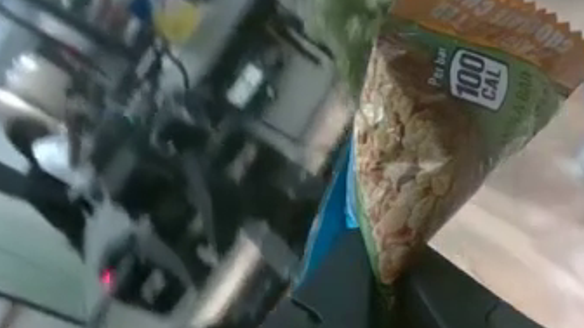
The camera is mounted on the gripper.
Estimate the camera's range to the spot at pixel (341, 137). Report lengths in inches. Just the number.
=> 29.6
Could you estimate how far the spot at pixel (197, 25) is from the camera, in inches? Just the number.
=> 53.9
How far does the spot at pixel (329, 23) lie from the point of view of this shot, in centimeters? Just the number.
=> 51.6
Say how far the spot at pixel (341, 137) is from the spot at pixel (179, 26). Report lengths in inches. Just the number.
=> 30.3
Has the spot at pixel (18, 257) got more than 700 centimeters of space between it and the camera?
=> Nope.
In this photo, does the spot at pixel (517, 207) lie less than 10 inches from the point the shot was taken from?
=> Nope.
